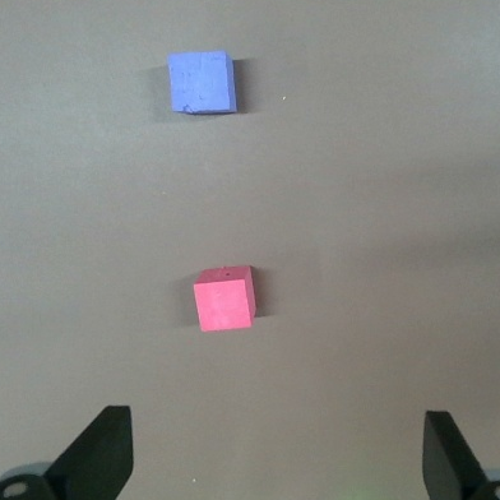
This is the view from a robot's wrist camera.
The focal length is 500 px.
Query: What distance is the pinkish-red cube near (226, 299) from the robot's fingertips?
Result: 416 mm
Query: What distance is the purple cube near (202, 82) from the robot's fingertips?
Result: 437 mm
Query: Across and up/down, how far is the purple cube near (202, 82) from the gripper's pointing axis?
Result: left 103 mm; up 208 mm
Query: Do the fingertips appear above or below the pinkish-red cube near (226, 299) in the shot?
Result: below
